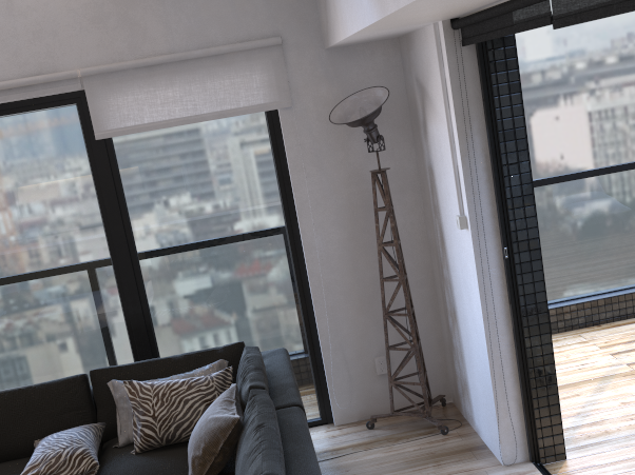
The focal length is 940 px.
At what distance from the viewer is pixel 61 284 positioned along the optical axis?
5073mm

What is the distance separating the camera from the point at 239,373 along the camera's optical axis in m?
4.34

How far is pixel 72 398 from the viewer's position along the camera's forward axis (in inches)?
180

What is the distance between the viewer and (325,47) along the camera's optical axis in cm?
490

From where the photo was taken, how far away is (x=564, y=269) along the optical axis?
6.43 meters

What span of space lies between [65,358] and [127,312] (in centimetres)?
42

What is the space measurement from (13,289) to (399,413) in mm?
2177

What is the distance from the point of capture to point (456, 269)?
4588mm

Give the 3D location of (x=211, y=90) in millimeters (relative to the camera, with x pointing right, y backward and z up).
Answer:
(-547, -4924, 761)

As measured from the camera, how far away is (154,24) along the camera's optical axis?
4.86 metres

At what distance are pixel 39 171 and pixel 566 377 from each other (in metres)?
3.20

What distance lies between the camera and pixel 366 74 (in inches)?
197

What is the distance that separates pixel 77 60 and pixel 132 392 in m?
1.73

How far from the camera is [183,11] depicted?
4.86 meters

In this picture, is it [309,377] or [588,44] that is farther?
[588,44]

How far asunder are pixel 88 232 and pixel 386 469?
2017 mm

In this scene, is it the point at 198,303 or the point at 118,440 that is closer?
the point at 118,440

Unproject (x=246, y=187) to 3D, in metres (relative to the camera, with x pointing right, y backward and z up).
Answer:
(-0.38, -5.10, 0.27)

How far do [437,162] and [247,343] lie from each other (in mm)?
1510

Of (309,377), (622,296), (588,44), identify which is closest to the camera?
(309,377)

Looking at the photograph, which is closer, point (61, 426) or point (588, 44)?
point (61, 426)

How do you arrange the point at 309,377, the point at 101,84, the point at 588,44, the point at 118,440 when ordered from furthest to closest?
the point at 588,44, the point at 309,377, the point at 101,84, the point at 118,440

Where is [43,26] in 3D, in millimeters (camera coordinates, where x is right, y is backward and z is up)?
(-1366, -4805, 1050)
